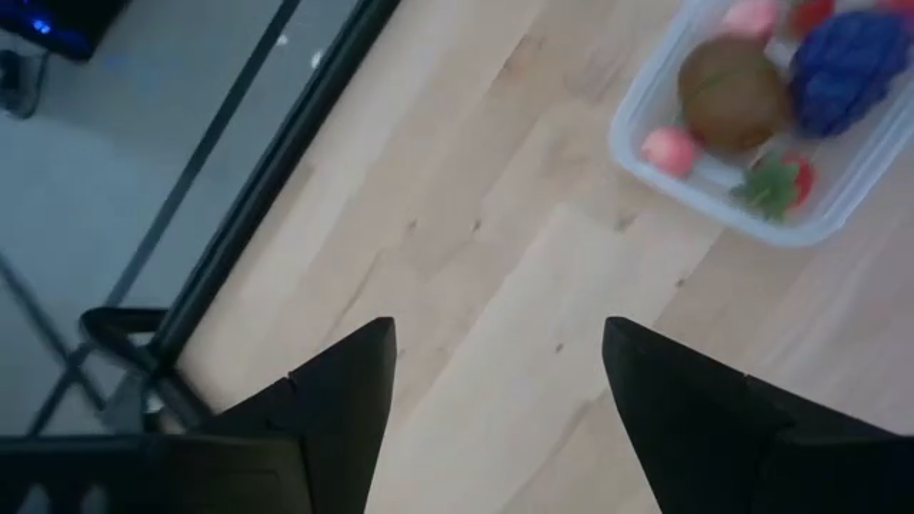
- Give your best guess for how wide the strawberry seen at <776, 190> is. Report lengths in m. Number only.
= 0.032
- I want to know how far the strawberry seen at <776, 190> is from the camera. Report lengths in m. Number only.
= 0.245
